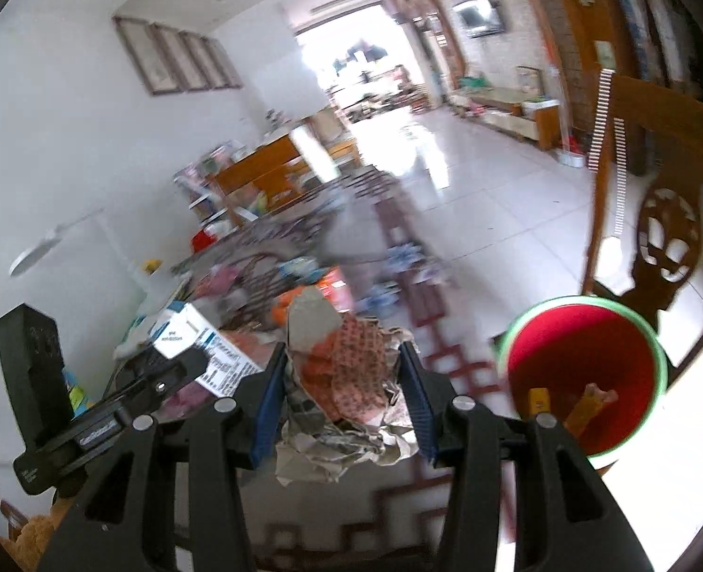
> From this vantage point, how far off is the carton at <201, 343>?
approximately 0.166 metres
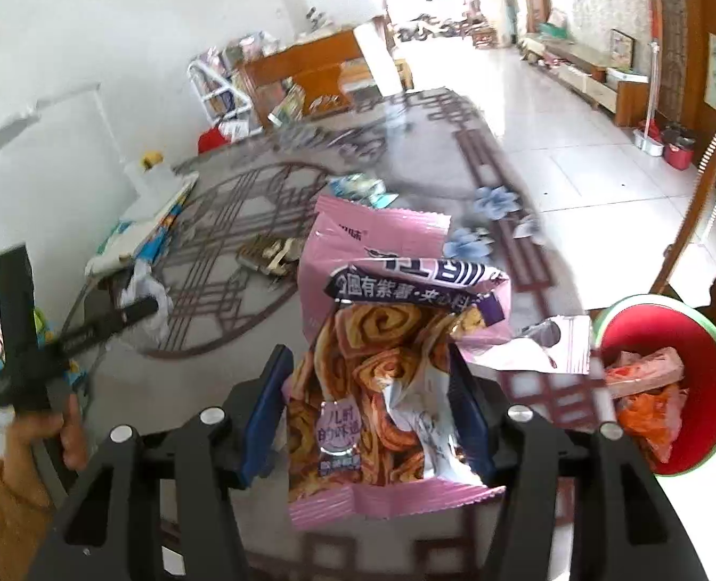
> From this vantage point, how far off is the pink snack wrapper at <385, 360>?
approximately 0.106 metres
